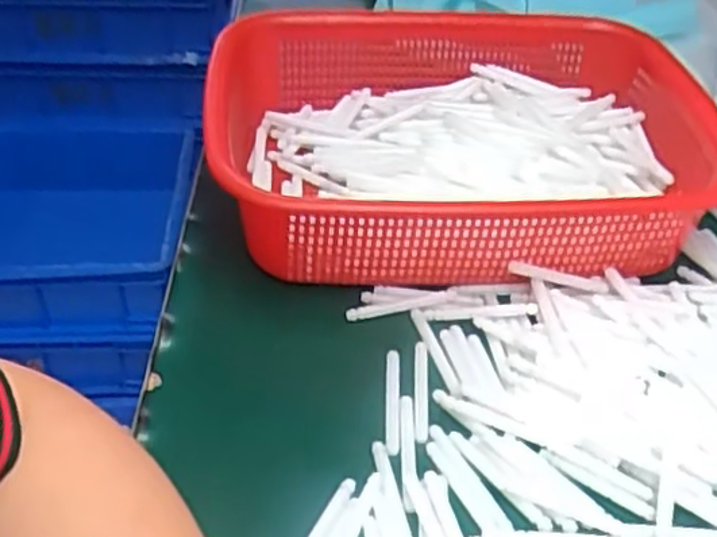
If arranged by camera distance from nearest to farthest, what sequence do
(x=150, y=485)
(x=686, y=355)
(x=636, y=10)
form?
(x=150, y=485), (x=686, y=355), (x=636, y=10)

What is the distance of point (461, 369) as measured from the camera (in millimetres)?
407

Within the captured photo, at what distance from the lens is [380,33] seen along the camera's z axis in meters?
0.534

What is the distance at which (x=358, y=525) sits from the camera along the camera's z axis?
0.339m

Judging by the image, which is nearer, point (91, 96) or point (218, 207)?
point (218, 207)

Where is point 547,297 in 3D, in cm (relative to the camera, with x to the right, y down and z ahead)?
(9.9, 1.5, 42.7)

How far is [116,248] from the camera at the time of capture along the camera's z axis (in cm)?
114.8

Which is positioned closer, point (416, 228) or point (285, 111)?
point (416, 228)

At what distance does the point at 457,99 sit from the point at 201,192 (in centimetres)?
17.6

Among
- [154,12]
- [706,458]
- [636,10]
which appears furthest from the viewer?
[154,12]

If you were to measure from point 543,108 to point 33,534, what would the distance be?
39.6 centimetres

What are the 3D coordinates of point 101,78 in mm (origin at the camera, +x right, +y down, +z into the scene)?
(-343, -254, 1075)

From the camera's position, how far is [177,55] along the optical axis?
3.486 feet

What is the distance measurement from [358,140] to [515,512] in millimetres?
256

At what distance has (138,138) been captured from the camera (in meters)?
1.132

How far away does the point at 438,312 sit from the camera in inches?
16.98

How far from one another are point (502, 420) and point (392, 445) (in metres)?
0.053

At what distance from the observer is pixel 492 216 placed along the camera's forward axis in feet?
1.305

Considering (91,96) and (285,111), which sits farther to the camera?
(91,96)

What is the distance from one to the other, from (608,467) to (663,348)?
0.077 metres

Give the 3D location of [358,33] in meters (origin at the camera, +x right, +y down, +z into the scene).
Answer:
(0.000, -0.157, 0.537)

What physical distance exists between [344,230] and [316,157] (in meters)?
0.107

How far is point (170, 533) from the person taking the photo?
0.284 meters
